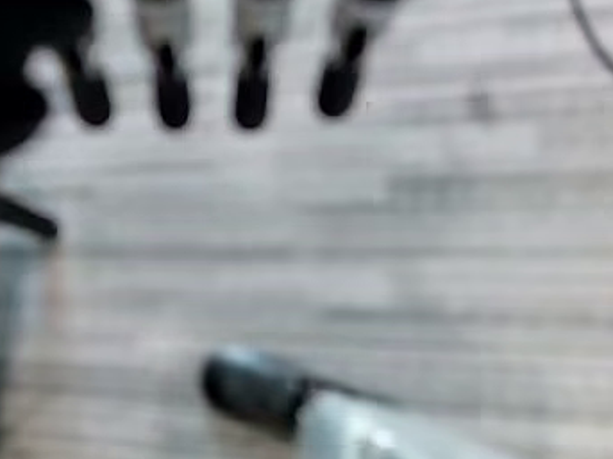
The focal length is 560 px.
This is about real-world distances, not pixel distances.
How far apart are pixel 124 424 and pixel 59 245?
21.1 centimetres

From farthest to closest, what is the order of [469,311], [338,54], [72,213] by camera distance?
[72,213] → [469,311] → [338,54]

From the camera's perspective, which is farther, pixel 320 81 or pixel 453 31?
pixel 453 31

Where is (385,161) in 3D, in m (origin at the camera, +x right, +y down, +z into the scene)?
(0.078, -0.070, 0.591)

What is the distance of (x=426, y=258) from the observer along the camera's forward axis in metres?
0.564

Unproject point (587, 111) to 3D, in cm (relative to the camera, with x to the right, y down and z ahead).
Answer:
(26.0, -11.2, 57.6)

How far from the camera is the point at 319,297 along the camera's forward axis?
0.568 metres

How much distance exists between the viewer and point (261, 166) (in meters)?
0.608

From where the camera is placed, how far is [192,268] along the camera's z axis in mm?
591

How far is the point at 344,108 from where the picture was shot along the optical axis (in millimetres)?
168

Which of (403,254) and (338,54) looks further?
(403,254)

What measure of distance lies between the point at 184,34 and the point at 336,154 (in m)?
0.460

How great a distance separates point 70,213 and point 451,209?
41.4cm

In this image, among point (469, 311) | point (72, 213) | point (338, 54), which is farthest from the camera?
point (72, 213)

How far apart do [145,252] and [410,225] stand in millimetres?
278

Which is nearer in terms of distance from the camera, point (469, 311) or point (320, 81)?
point (320, 81)

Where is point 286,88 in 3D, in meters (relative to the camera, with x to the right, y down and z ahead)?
(-0.022, -0.157, 0.623)

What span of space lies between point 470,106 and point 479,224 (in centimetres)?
12.1

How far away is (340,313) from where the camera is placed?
56.2 cm

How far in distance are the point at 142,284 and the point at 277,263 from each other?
15.0 centimetres

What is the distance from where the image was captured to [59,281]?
0.606m

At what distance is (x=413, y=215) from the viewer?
1.887ft

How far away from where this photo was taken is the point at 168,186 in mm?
616
